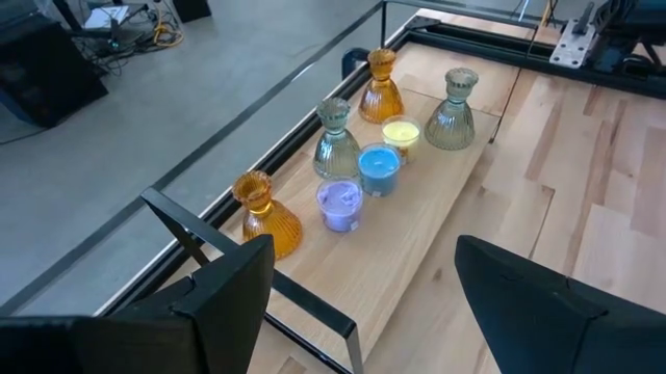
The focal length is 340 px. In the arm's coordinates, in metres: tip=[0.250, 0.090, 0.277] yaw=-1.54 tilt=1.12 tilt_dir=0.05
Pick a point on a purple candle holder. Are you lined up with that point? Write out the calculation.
Purple candle holder: pixel (338, 192)
Going straight down, the gripper lands: below the picture
Gap right in the picture ≈ -0.016 m
Gap up in the picture ≈ 0.200 m
Picture right, in the arm's axes = (cos(yaw), sin(yaw)) = (cos(-1.54), sin(-1.54)) = (0.031, -1.000)
Picture up, in the arm's axes = (-sin(yaw), cos(yaw)) = (1.000, 0.031)
Move = gap right * picture right + gap up * picture up = -0.016 * (0.031, -1.000) + 0.200 * (1.000, 0.031) = (0.200, 0.022) m
Target = tip + move = (0.250, 0.090) + (0.200, 0.022) = (0.450, 0.112) m
Length of the move = sqrt(0.200^2 + 0.022^2) = 0.201 m
Lined up (within 0.02 m)? 0.201 >= 0.02, so no
